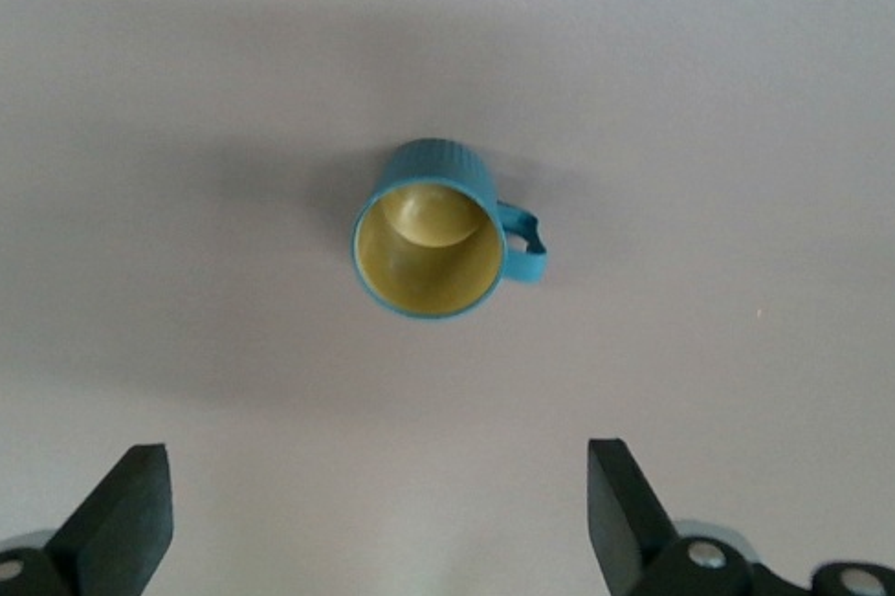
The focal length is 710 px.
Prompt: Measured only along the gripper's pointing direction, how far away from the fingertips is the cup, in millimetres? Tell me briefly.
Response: Looks like 298 mm.

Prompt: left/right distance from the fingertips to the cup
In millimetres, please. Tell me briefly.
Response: Maybe 17 mm to the right.

